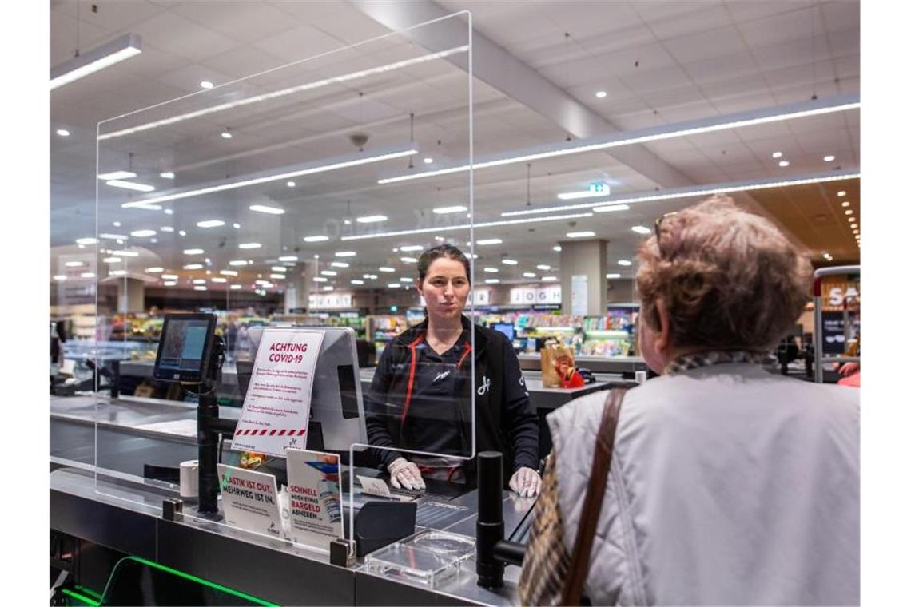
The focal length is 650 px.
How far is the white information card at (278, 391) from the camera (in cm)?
177.0
